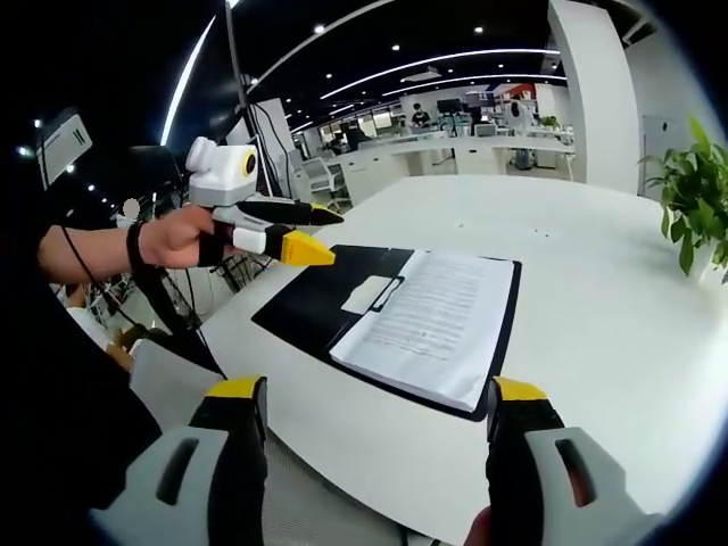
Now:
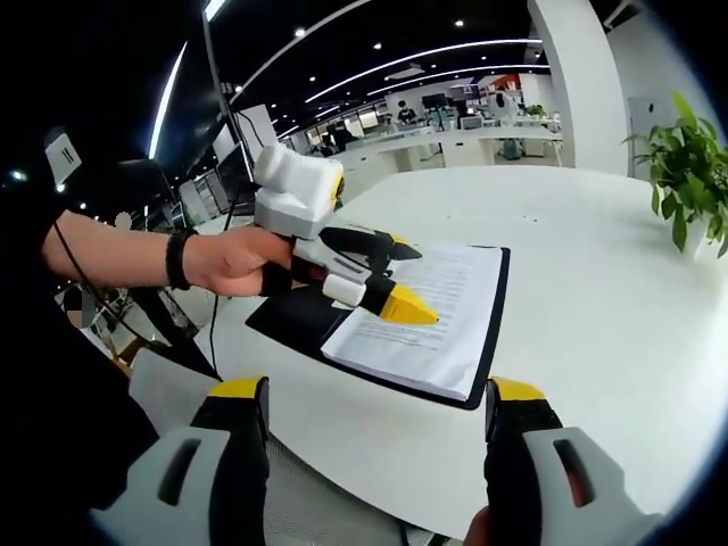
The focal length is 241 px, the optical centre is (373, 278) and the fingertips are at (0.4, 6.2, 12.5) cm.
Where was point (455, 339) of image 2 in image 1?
[465, 351]
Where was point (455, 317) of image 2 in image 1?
[466, 329]
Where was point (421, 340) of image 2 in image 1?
[431, 350]
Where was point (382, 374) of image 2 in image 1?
[391, 381]
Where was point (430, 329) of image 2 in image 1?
[440, 339]
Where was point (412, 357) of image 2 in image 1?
[422, 366]
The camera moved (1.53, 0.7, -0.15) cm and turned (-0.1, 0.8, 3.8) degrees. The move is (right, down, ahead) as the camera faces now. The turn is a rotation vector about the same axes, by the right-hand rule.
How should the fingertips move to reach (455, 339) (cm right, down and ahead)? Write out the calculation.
In image 1: (465, 351)
Lens distortion: too large to triangulate
Depth ≈ 28.3 cm
Right of the camera ≈ 10.4 cm
Down from the camera ≈ 7.7 cm
From the fingertips = (right, down, depth) - fingertips = (10.4, 7.7, 28.3) - (0.4, 6.2, 12.5) = (10.0, 1.5, 15.8) cm
Would the fingertips close on that exact spot? no
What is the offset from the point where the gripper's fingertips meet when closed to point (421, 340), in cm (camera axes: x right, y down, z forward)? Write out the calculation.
In image 1: (431, 350)
Lens distortion: too large to triangulate
Depth ≈ 30.2 cm
Right of the camera ≈ 6.3 cm
Down from the camera ≈ 8.2 cm
From the fingertips = (right, down, depth) - fingertips = (6.3, 8.2, 30.2) - (0.4, 6.2, 12.5) = (5.9, 2.0, 17.7) cm
Would the fingertips close on that exact spot? no
